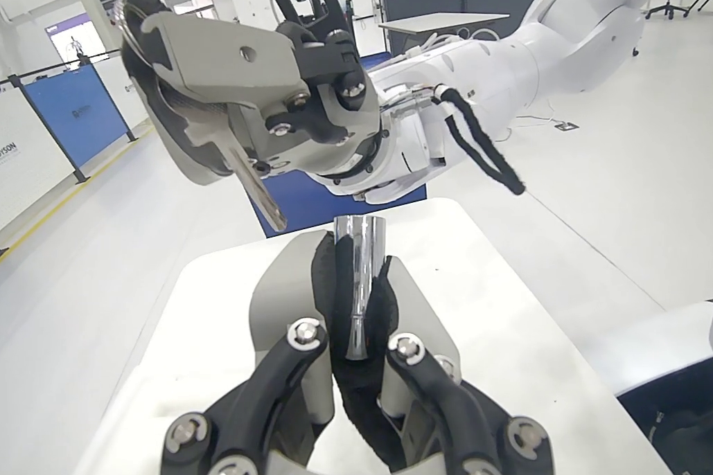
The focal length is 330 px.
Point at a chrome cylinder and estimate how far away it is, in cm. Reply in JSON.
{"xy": [366, 230], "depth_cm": 11.4}
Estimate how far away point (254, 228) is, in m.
2.03
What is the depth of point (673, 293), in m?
1.12
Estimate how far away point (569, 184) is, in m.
1.76
